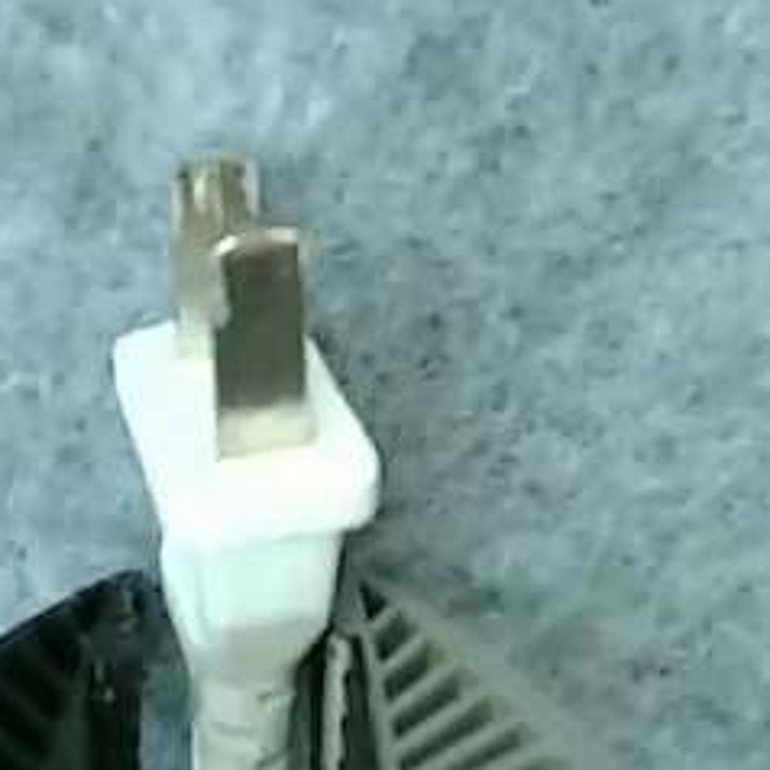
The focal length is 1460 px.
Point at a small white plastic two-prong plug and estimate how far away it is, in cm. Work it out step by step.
Location: (260, 461)
Edge pixels: (157, 508), (376, 464)
Size in pixels = sqrt((376 - 157)^2 + (508 - 464)^2) = 223 px
Actual size: about 1.5 cm
Distance = focal length * actual size / size in pixels = 1460 * 1.5 / 223 = 9.8 cm
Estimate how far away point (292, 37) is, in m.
0.101
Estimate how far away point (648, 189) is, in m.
0.112
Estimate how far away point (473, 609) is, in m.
0.127
